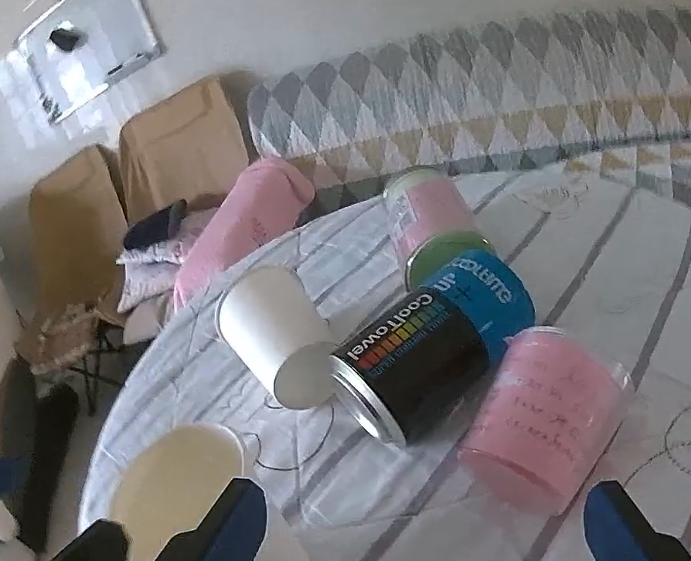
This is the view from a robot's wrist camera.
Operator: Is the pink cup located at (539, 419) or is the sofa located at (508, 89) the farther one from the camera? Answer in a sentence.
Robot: The farther one is the sofa.
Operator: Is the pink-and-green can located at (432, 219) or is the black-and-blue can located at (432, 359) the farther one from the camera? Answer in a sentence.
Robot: The farther one is the pink-and-green can.
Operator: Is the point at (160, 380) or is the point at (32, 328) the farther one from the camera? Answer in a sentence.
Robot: The farther one is the point at (32, 328).
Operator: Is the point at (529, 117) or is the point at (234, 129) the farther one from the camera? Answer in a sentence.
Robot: The farther one is the point at (234, 129).
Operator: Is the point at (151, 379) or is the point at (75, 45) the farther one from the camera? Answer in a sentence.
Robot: The farther one is the point at (75, 45).
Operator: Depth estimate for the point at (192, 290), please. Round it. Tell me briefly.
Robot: Approximately 96 centimeters.
